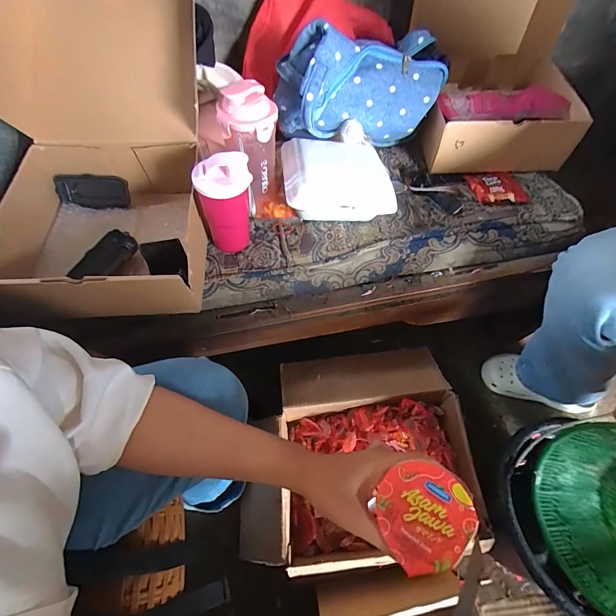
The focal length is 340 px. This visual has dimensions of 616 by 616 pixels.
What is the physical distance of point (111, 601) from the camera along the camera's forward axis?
0.346 meters

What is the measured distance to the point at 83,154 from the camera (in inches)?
21.55

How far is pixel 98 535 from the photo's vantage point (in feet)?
1.097

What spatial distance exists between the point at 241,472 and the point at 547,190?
721 millimetres

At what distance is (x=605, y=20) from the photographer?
0.879m

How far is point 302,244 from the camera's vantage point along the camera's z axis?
56.9 centimetres

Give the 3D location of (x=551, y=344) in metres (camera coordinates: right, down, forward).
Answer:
(0.434, 0.065, 0.600)

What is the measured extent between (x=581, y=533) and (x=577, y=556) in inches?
1.30

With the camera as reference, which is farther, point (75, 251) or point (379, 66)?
point (379, 66)

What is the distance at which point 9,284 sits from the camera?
409mm

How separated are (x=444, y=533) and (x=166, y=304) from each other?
16.34 inches

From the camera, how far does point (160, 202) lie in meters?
0.605

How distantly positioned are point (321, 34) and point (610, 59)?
975 mm

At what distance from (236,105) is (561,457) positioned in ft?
2.148

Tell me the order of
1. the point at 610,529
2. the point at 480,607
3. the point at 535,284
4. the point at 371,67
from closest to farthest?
the point at 610,529
the point at 480,607
the point at 371,67
the point at 535,284

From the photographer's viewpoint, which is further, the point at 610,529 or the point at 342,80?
the point at 342,80

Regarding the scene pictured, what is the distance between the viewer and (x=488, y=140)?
0.626m

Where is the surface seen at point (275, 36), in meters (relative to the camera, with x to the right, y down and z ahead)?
(-0.068, -0.578, 0.716)

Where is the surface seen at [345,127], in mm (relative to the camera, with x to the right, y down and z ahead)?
(69, -334, 623)

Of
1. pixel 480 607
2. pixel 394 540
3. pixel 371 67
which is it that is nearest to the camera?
pixel 394 540

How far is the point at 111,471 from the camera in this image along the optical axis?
12.35 inches

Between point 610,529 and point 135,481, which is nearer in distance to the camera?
point 135,481

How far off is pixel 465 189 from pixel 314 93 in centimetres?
34.3
